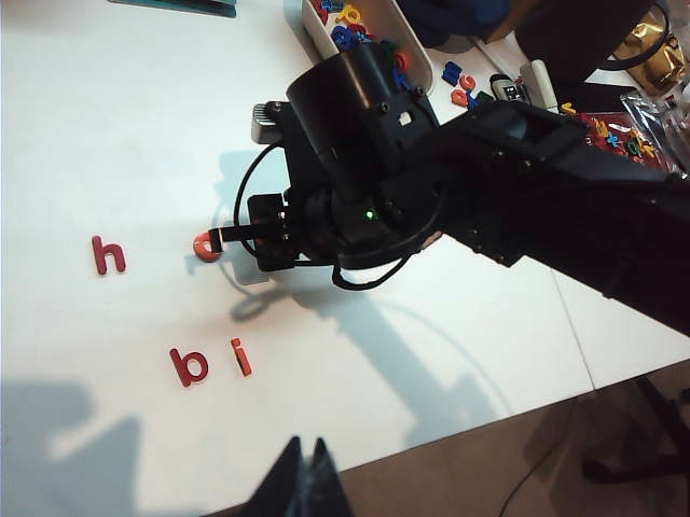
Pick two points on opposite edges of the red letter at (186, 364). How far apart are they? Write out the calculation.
Real span ≈ 2.3 cm
Opposite edges: (176, 369), (204, 357)
Span in the image = √((204 − 176)² + (369 − 357)²) = 30 px
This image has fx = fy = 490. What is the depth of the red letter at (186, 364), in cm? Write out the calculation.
Depth = focal length × real span ÷ span in the image = 490 × 2.3 ÷ 30 = 37.6 cm
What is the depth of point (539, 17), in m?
0.737
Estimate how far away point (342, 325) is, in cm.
46.6
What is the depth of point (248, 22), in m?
0.546
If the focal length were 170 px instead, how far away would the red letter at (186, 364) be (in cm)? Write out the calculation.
Depth = focal length × real span ÷ span in the image = 170 × 2.3 ÷ 30 = 13.0 cm
